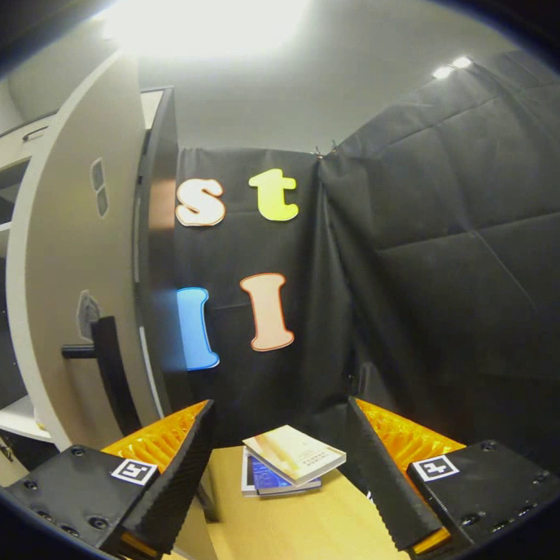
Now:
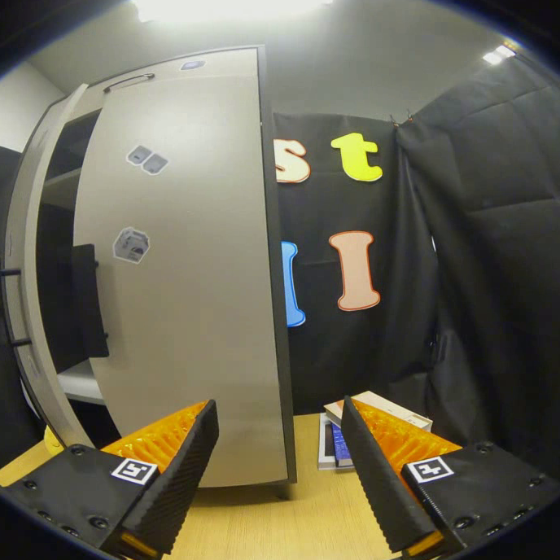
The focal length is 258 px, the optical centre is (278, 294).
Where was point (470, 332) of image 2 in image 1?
[387, 365]
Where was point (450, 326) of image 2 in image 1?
[368, 359]
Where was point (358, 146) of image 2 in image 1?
[276, 183]
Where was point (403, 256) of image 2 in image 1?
[316, 294]
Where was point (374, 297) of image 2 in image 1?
[288, 337]
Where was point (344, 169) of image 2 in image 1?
[259, 209]
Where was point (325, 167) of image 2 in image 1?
[240, 207]
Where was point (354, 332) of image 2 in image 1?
[268, 370]
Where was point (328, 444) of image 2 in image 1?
[249, 475]
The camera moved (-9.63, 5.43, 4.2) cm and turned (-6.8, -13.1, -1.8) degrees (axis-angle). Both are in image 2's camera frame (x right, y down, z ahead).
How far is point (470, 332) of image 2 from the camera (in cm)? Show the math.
In image 1: (387, 365)
Lens distortion: too large to triangulate
Depth by eye ≈ 65.5 cm
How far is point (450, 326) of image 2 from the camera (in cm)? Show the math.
In image 1: (368, 359)
Lens distortion: too large to triangulate
Depth by eye ≈ 76.2 cm
